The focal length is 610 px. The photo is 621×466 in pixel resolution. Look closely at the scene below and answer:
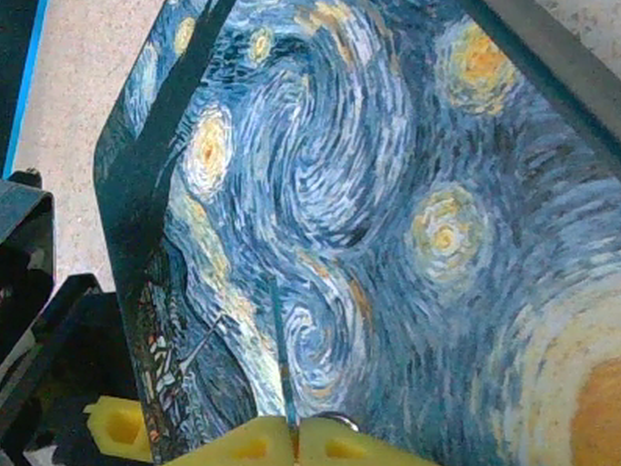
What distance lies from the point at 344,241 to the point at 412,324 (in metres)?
0.021

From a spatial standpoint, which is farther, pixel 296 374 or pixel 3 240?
pixel 3 240

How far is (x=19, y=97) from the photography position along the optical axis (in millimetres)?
662

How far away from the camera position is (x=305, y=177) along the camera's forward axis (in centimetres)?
11.9

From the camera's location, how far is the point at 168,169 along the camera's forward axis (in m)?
0.167

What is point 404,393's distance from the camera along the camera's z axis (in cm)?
9.5

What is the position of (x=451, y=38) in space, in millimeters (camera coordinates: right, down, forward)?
(22, -30, 94)

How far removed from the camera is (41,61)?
1.869 feet

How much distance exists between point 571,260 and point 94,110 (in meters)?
0.416

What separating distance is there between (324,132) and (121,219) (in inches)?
3.73

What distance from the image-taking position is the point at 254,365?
12.7cm

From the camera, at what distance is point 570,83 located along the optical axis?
0.081m

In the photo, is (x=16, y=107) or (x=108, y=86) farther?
(x=16, y=107)

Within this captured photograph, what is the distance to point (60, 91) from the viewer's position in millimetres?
513

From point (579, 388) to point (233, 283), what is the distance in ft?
0.257

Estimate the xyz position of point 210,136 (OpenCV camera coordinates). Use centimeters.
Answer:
(-2.5, -2.4, 14.9)

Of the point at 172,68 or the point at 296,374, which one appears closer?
the point at 296,374
